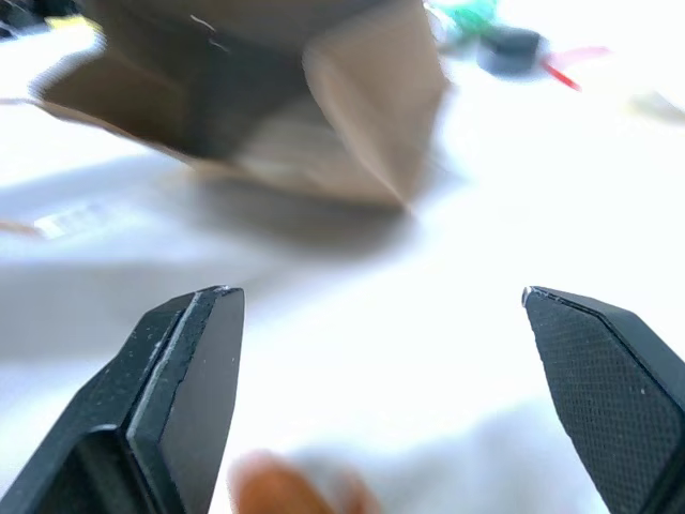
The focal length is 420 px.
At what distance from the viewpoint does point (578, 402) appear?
0.264 ft

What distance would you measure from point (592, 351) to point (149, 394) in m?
0.07

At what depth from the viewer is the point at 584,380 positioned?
0.08 m

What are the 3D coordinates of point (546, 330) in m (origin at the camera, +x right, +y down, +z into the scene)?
(0.046, 0.016, 0.093)

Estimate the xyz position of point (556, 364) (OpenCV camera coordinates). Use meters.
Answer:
(0.046, 0.023, 0.089)

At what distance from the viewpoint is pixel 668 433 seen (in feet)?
0.20

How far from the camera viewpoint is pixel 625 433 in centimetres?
6.7

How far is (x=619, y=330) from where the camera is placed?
71 mm

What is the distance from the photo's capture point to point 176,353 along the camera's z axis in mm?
65

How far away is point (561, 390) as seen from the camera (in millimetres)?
87

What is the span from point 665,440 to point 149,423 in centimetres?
7.2

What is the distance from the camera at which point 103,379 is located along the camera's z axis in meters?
0.06

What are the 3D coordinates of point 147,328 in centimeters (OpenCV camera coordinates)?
(-3.2, 1.2, 7.0)

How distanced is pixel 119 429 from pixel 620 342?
7.7 cm

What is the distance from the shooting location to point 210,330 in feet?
0.24
